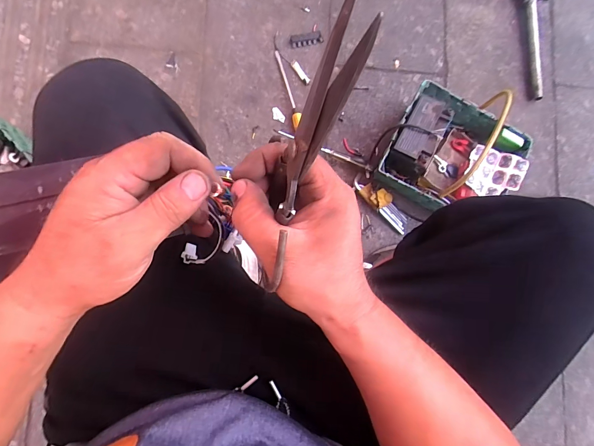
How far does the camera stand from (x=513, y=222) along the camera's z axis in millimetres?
327

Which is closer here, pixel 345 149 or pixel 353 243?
pixel 353 243

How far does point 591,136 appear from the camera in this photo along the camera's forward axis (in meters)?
0.88

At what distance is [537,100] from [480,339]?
31.93 inches

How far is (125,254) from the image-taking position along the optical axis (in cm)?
19.6

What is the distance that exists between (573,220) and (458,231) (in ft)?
0.32

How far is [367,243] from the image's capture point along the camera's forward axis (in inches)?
31.64

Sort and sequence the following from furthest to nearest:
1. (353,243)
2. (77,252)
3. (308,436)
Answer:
(308,436) → (353,243) → (77,252)

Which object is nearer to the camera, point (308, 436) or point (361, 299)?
point (361, 299)

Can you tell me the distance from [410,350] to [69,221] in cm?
24.5

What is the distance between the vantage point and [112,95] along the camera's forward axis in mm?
304

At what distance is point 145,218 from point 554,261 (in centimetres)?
35.7

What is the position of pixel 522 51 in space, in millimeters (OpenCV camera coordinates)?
(593, -451, 881)

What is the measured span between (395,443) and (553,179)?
34.95 inches

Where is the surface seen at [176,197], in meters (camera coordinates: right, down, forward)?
(-0.076, -0.016, 0.212)

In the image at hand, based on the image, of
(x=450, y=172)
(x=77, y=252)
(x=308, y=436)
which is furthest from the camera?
(x=450, y=172)

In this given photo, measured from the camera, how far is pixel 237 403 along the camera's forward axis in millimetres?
302

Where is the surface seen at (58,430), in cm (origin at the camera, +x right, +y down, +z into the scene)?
(-25.7, 22.4, 36.2)

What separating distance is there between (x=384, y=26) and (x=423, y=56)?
12.5 centimetres

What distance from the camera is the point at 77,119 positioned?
29.4cm

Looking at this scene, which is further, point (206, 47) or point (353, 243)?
point (206, 47)

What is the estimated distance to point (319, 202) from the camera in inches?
8.87

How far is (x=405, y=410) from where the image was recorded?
0.837 ft
